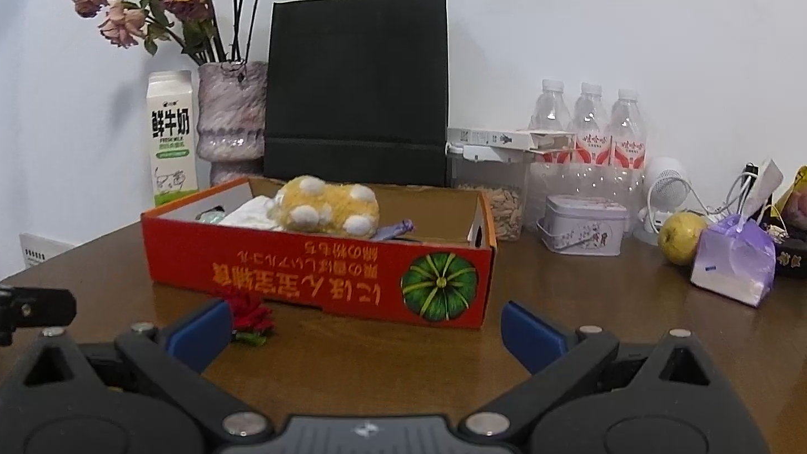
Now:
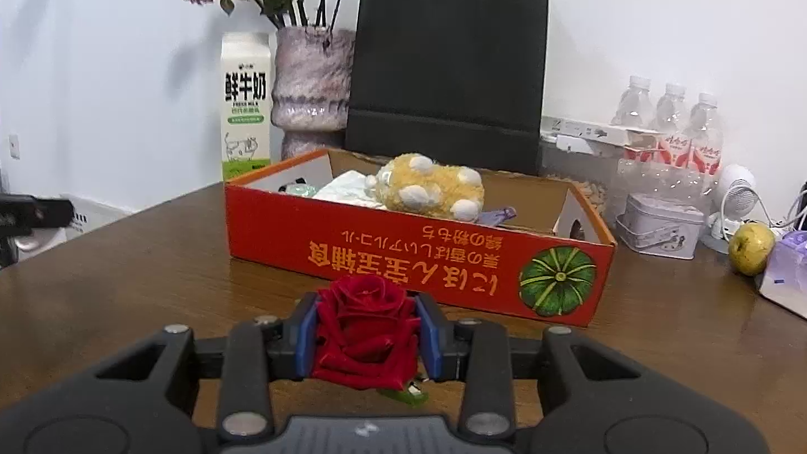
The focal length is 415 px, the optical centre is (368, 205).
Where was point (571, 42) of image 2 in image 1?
[481, 53]
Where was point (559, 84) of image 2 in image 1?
[472, 96]
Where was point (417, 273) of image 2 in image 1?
[306, 287]
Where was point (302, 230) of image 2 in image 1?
[206, 254]
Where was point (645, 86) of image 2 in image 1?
[558, 88]
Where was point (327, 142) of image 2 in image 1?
[248, 170]
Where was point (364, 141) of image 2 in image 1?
[280, 167]
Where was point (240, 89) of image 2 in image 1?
[166, 126]
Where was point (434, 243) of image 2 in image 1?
[317, 257]
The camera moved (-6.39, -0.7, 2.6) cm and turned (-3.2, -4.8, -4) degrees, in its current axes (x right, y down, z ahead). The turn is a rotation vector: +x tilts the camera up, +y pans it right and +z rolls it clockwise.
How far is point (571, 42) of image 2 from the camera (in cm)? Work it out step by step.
Same point in image 1: (481, 53)
Lens distortion: too large to triangulate
Depth by eye ~ 52.5 cm
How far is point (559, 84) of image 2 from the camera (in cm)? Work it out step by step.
Same point in image 1: (472, 96)
Lens distortion: too large to triangulate
Depth by eye ~ 54.9 cm
